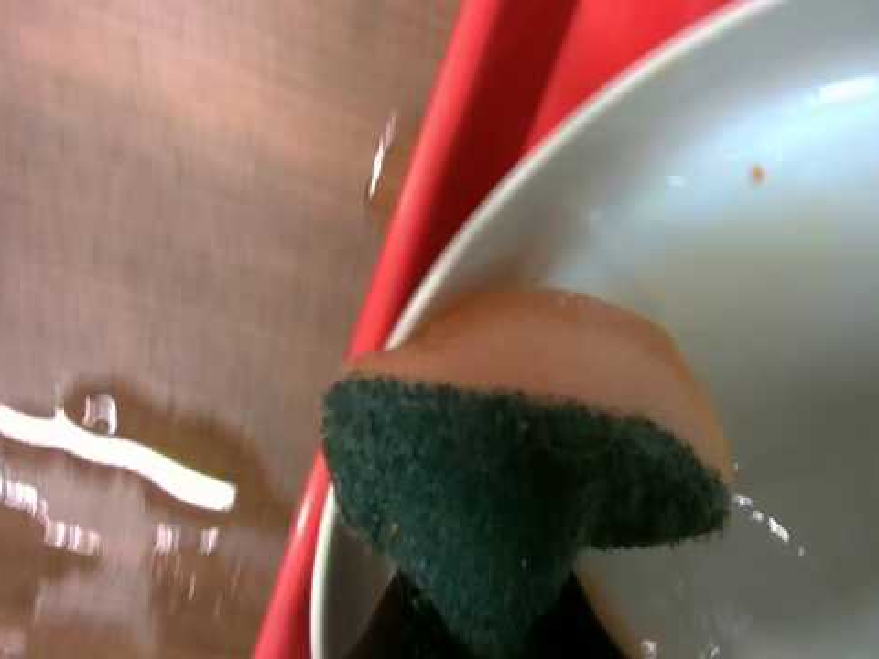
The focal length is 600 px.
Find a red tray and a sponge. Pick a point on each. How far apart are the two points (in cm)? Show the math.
Red tray: at (535, 52), depth ~ 8.3 cm
Sponge: at (515, 458), depth ~ 6.3 cm
Gap across the image ~ 5.2 cm
Depth gap = 8.3 - 6.3 = 2.0 cm
Straight-line distance = sqrt(gap across the image**2 + depth gap**2) = sqrt(5.2**2 + 2.0**2) = 5.6 cm
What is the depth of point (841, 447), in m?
0.099
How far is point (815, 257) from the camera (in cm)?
9.1
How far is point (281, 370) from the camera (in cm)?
9.5
